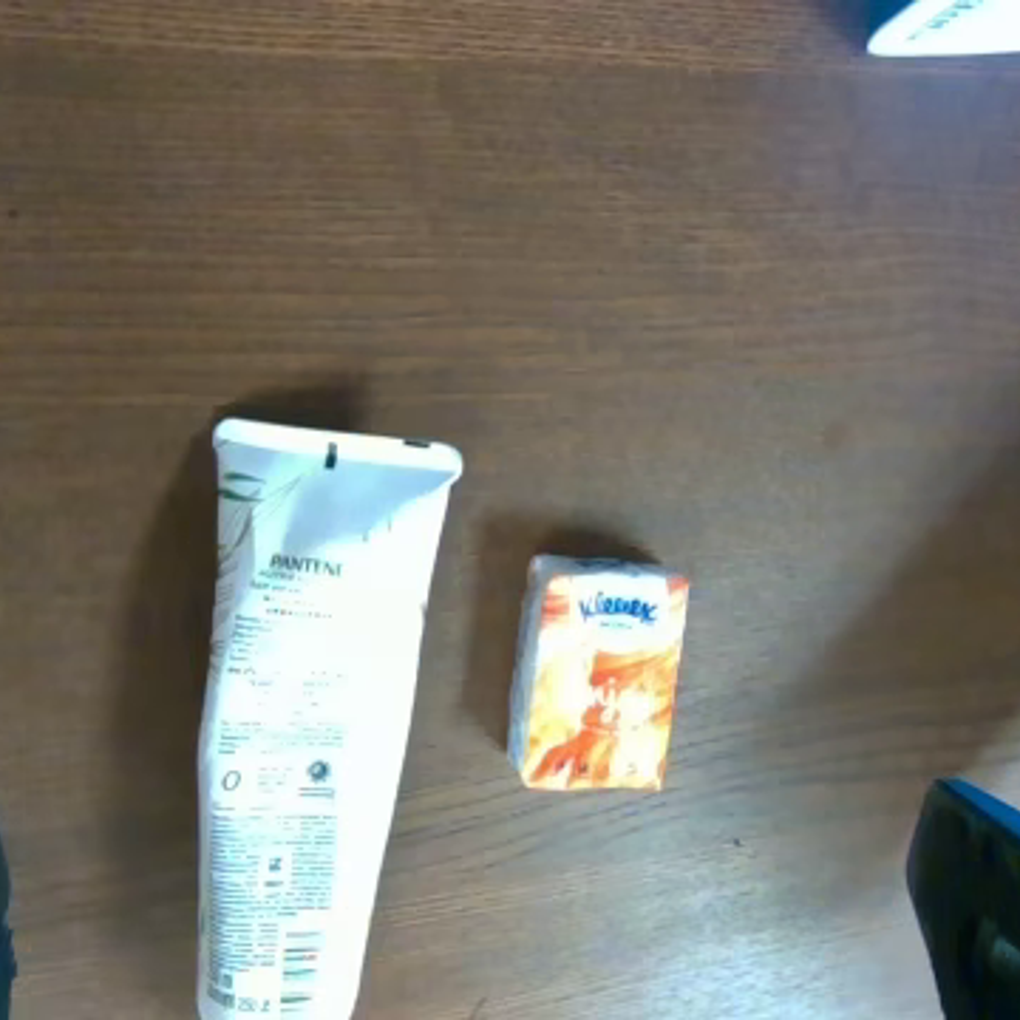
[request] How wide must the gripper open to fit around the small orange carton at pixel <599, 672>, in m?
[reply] approx. 0.054 meters
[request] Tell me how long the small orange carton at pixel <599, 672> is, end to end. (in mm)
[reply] approx. 77 millimeters
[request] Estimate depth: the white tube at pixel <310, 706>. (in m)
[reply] approx. 0.272 meters
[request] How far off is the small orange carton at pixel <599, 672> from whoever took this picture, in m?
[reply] approx. 0.301 meters
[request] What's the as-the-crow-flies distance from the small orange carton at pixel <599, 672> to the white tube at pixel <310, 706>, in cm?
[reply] approx. 9.4 centimeters
